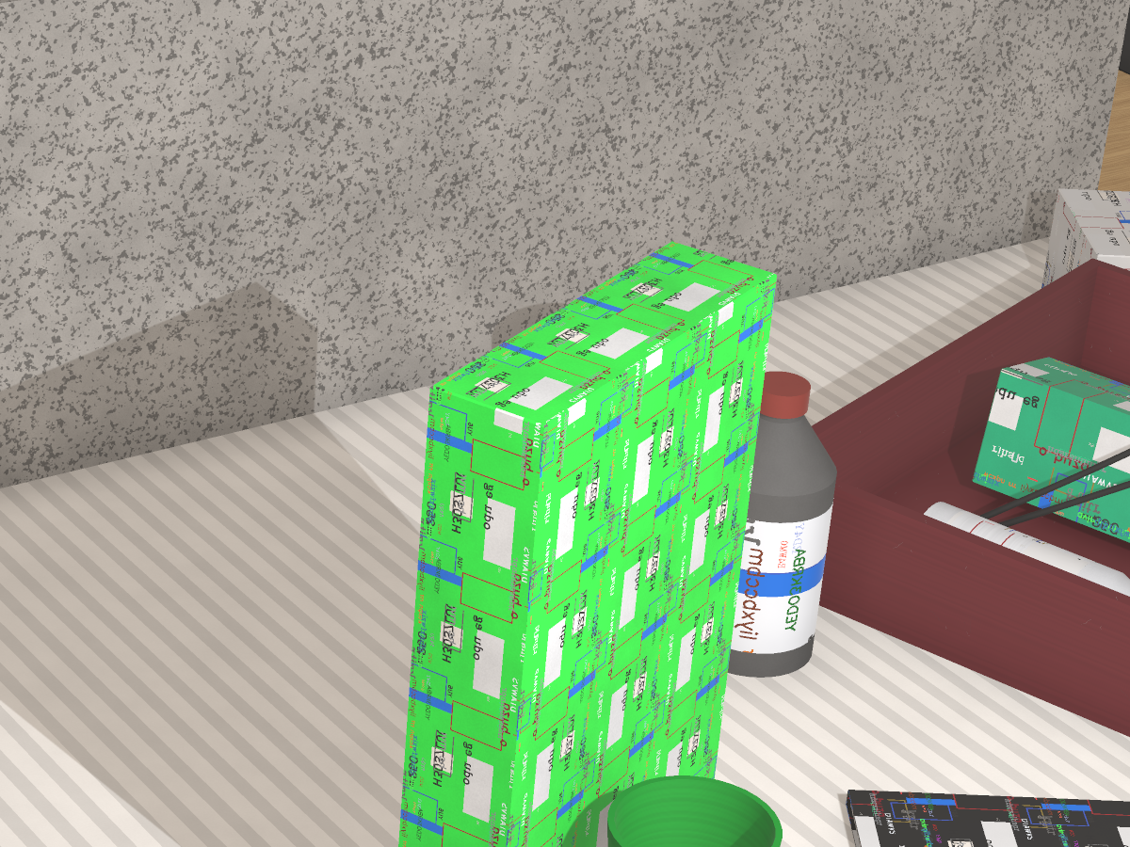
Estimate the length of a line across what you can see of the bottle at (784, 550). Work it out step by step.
True size ≈ 16.5 cm
Edge pixels: (769, 677), (806, 379)
Size in the image = √((806 - 769)² + (677 - 379)²) = 300 px
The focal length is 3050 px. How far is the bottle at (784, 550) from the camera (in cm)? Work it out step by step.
Distance from the camera = focal length × true size / size in the image = 3050 × 16.5 / 300 = 167.8 cm
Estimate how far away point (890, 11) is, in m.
2.027
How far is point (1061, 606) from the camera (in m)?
1.613
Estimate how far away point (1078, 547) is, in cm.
179.2
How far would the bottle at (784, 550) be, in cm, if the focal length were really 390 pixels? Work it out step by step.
Distance from the camera = focal length × true size / size in the image = 390 × 16.5 / 300 = 21.4 cm
